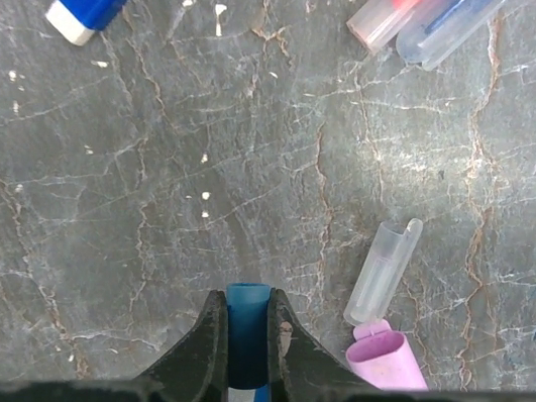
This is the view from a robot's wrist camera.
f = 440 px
left/right shift for the pink cap at (388, 361): 50 mm right
end effector tip to the blue pen cap at (249, 340) distance: 34 mm
